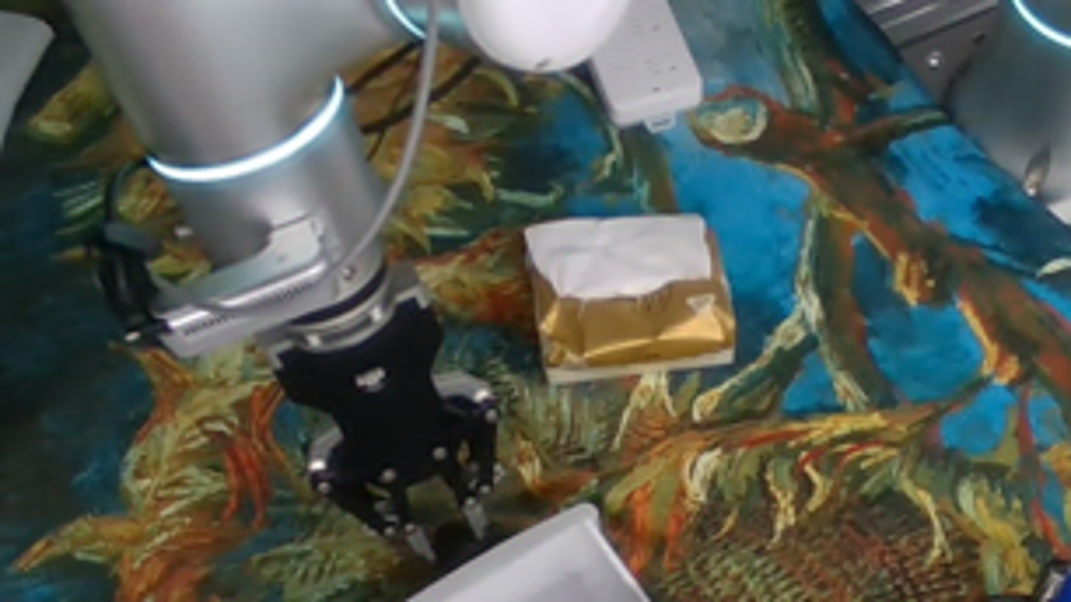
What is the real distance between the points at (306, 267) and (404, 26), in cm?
13.1
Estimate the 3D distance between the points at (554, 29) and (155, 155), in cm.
20.7
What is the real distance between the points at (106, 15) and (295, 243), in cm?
14.1
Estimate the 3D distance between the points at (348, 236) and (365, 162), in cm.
4.0
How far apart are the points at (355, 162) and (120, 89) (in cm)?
11.7
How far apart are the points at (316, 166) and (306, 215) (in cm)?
2.5
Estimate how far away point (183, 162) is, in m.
0.759
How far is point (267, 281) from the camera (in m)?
0.808
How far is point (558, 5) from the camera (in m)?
0.707
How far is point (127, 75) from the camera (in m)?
0.727
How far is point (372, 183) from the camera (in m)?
0.825
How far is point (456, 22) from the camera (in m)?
0.711
